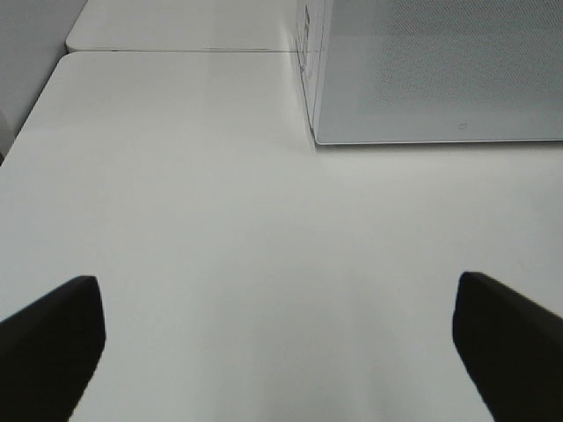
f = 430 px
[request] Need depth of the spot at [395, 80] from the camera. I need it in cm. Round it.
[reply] About 39 cm from the camera.
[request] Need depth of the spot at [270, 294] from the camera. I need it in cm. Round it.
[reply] About 33 cm from the camera.
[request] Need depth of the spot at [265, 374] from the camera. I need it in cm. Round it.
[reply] About 29 cm from the camera.
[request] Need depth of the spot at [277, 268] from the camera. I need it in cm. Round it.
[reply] About 35 cm from the camera.
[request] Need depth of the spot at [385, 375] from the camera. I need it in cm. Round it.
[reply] About 29 cm from the camera.
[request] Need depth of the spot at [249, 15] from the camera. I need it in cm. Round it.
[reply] About 66 cm from the camera.
